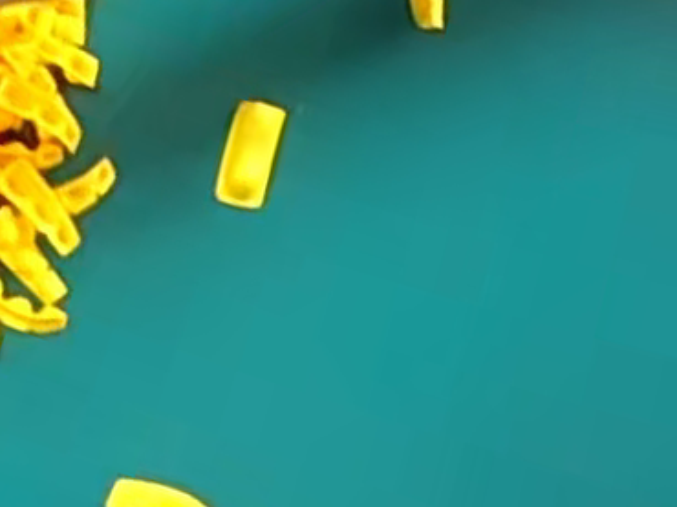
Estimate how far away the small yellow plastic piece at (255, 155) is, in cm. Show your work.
Edge pixels: (263, 101), (235, 209)
Physical size ≈ 3.3 cm
Size in pixels = √((263 - 235)² + (209 - 101)²) = 112 px
Focal length ≈ 1250 px
Distance = focal length · physical size / size in pixels = 1250 · 3.3 / 112 = 36.8 cm
